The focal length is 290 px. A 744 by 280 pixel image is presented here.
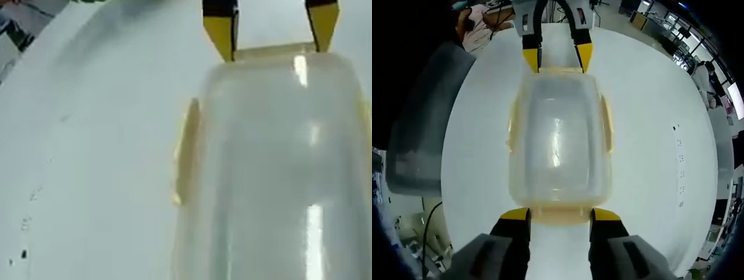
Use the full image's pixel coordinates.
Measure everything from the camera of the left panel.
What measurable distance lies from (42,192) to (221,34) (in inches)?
11.53

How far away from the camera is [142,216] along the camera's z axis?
0.253 metres

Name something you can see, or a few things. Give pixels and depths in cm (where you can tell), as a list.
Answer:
- container (282, 185)
- table (37, 212): 32.9 cm

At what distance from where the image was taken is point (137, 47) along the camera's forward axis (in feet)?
1.542

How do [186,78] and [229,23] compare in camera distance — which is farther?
[186,78]

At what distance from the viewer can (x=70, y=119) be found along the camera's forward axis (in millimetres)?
418

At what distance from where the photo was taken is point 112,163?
313 millimetres

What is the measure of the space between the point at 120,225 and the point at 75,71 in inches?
14.80

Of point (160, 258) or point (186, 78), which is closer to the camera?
point (160, 258)

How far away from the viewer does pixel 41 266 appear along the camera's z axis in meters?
0.275

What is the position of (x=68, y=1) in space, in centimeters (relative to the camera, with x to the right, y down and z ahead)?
(-57.9, -62.6, 114.4)

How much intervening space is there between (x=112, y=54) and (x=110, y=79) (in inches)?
3.60

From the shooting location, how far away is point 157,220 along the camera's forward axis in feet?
0.798

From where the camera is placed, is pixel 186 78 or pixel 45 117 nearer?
pixel 186 78

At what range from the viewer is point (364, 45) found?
0.278 meters

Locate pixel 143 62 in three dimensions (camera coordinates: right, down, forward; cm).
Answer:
(-6.8, -11.6, 42.4)

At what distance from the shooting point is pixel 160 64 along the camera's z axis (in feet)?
1.309

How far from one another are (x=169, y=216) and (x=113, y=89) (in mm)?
238
